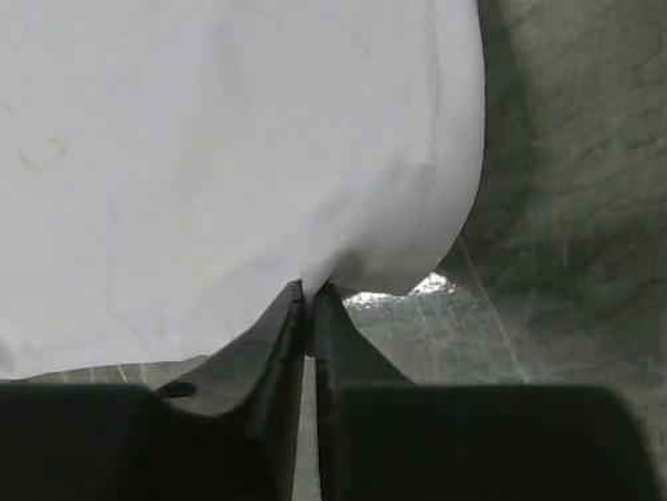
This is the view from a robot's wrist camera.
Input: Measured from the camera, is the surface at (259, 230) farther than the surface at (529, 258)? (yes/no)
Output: yes
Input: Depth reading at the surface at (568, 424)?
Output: Close to 0.033 metres.
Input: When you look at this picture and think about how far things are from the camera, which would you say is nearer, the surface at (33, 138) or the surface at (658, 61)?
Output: The surface at (658, 61) is closer to the camera.
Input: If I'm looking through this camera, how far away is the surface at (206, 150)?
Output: Looks like 0.192 metres.
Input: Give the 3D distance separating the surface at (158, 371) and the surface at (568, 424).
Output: The distance is about 0.249 metres.
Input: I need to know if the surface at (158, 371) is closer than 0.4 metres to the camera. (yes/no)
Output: yes
